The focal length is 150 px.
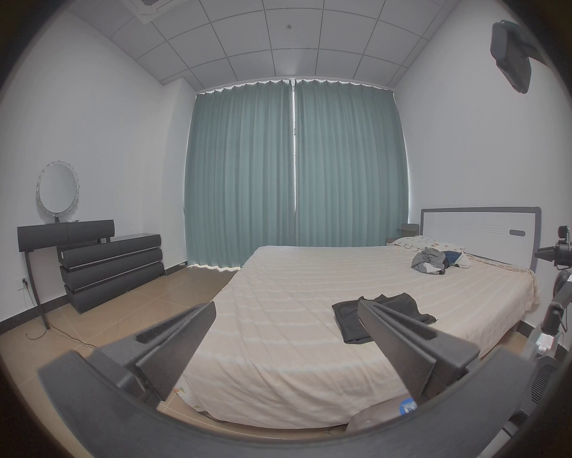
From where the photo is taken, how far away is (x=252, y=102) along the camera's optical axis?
74.74 inches

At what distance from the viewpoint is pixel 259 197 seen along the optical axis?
2012 mm

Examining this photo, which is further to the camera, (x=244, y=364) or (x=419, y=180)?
(x=419, y=180)

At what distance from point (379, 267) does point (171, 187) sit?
2.477 meters

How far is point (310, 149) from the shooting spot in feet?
6.278

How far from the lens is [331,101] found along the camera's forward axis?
1.836 m

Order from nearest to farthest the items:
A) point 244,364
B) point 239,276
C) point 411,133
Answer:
point 244,364 < point 239,276 < point 411,133

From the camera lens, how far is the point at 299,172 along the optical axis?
1.950m

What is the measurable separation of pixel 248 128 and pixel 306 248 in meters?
1.836

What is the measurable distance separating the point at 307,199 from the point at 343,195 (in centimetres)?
47.7

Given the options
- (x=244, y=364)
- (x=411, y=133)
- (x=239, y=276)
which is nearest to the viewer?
(x=244, y=364)

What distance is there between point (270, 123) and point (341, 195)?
55.55 inches

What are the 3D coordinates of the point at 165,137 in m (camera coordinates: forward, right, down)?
(1.548, -1.591, -1.215)

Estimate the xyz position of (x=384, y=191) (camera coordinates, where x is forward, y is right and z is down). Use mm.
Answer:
(1901, 1378, -522)

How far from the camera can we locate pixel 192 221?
6.838ft

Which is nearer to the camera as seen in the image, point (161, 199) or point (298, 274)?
point (298, 274)

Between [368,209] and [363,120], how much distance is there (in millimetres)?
1330

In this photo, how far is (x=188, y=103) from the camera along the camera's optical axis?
5.843 ft

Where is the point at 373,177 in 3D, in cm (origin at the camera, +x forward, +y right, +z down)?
(188.9, 121.3, -70.2)

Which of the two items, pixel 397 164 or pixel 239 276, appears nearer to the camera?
pixel 239 276

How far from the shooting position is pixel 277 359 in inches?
11.70

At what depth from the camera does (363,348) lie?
306 mm

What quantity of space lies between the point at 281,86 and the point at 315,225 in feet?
7.139
